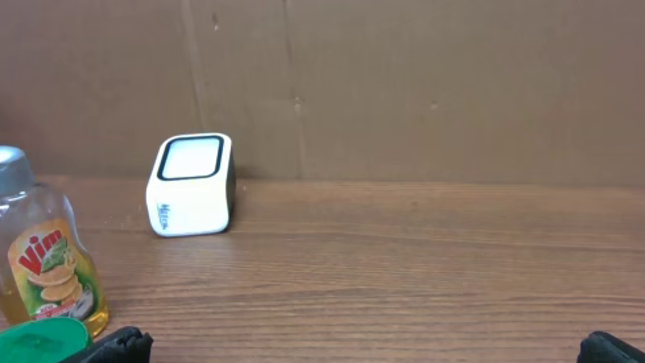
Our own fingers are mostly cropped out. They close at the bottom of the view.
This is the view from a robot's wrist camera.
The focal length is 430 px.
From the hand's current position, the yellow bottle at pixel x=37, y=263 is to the left.
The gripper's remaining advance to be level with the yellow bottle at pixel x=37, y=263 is 18.4 cm.
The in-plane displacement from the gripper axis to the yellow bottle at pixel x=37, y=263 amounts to 24.5 cm left and 10.1 cm down.
